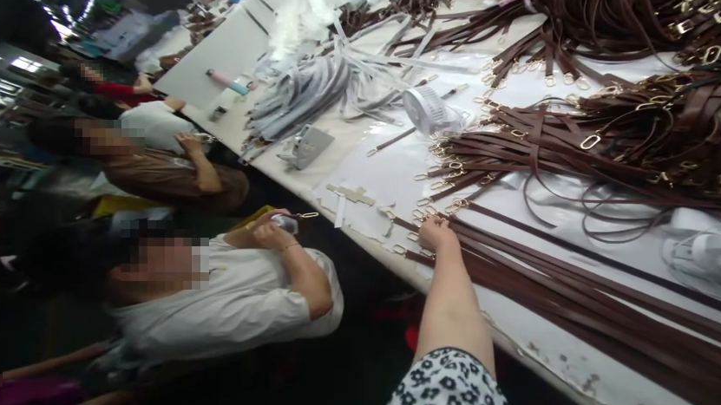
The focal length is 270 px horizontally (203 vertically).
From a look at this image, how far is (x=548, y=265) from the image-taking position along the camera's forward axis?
484mm

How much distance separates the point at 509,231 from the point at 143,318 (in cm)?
80.6

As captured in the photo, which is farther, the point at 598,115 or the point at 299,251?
the point at 299,251

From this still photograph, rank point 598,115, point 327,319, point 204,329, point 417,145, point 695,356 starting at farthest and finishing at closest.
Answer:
point 327,319 > point 417,145 > point 204,329 > point 598,115 > point 695,356

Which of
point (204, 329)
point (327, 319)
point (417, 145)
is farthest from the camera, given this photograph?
point (327, 319)

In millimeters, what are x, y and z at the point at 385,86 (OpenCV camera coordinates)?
(101, -635, 1103)

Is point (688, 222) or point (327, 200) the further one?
point (327, 200)

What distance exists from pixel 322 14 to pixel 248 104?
33.39 inches

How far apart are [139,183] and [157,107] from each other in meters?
1.626

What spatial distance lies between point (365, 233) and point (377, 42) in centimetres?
125.4

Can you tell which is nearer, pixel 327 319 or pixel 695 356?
pixel 695 356

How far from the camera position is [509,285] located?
1.700 ft

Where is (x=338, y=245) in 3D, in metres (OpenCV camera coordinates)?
(-0.078, 0.253, 1.336)

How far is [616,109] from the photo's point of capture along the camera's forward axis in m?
0.462

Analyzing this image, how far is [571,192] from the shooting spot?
19.20 inches

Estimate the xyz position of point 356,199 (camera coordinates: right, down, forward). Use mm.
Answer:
(-4, -15, 942)

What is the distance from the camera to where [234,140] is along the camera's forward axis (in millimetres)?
1833

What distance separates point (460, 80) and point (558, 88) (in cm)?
34.2

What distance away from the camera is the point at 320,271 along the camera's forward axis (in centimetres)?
83.7

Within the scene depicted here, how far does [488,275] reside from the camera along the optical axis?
0.554 meters

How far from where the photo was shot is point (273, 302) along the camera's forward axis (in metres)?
0.755

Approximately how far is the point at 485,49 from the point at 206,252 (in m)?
1.217

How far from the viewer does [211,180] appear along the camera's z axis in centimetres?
158.2
